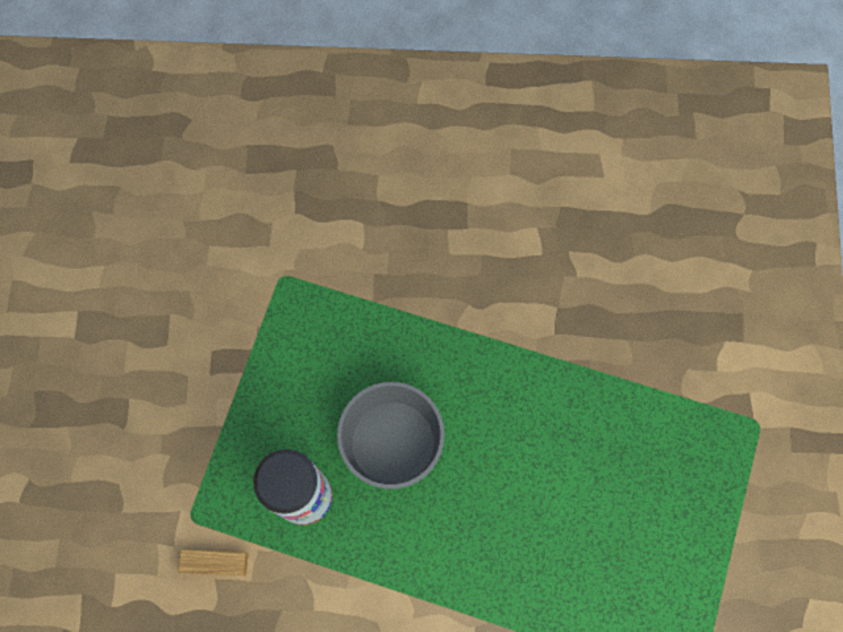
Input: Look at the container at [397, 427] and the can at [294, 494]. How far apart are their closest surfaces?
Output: Roughly 2.2 centimetres
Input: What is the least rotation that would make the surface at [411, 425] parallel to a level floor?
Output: Roughly 0 degrees
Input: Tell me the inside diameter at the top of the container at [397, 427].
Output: Roughly 9.0 centimetres
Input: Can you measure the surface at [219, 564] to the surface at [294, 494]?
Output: Roughly 15.2 centimetres
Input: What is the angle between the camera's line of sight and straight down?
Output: Roughly 16 degrees
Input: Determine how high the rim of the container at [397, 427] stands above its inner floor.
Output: Roughly 5.2 centimetres
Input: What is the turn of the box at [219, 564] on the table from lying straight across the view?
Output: Roughly 3 degrees
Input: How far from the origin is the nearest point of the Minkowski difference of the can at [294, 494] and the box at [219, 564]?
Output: Roughly 4.6 centimetres
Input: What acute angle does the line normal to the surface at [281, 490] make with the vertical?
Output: Roughly 0 degrees
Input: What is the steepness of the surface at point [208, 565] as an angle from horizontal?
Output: Roughly 1 degree
